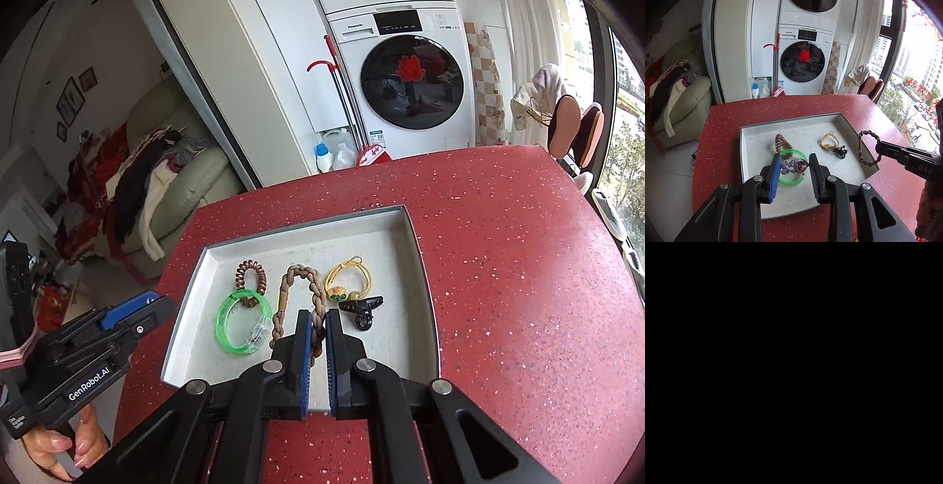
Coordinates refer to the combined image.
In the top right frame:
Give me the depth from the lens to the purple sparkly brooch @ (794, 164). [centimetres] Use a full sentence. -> The purple sparkly brooch @ (794, 164) lies at roughly 11.9 centimeters from the camera.
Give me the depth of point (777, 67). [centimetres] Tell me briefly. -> Point (777, 67) lies at roughly 94.8 centimeters from the camera.
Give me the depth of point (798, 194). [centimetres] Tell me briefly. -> Point (798, 194) lies at roughly 19.8 centimeters from the camera.
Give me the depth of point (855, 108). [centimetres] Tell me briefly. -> Point (855, 108) lies at roughly 43.6 centimeters from the camera.
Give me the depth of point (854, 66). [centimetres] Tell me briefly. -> Point (854, 66) lies at roughly 104.6 centimeters from the camera.
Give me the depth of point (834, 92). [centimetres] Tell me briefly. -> Point (834, 92) lies at roughly 148.2 centimeters from the camera.
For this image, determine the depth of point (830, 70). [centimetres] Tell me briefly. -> Looking through the camera, point (830, 70) is about 127.2 centimeters away.
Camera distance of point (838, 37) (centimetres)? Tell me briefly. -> Measured from the camera, point (838, 37) is 103.9 centimeters away.
